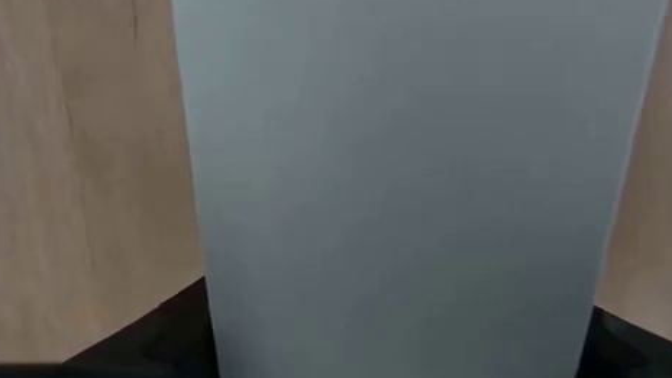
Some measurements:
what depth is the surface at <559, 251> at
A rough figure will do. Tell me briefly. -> Roughly 62 mm.
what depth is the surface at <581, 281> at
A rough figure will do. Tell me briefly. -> Roughly 64 mm.
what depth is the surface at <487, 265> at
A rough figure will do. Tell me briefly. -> Roughly 63 mm.
